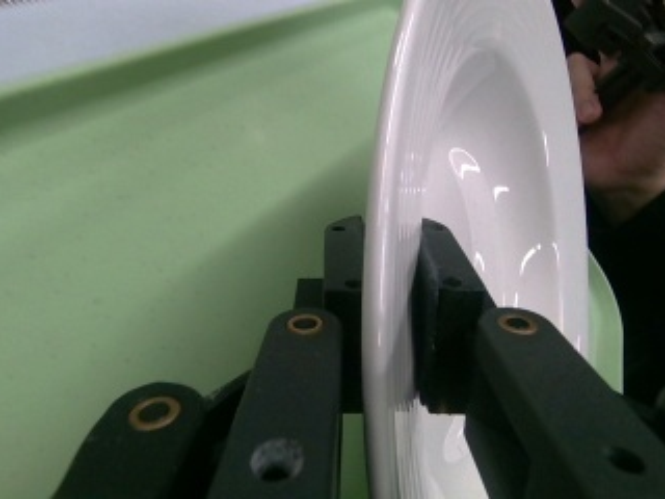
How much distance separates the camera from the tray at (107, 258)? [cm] Approximately 11.1 cm.
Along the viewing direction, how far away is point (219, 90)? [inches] Approximately 6.1 in.
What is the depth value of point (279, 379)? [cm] Approximately 6.2 cm.
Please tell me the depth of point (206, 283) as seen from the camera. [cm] Approximately 12.6 cm.
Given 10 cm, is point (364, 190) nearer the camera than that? No.
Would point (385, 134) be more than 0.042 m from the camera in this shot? Yes.
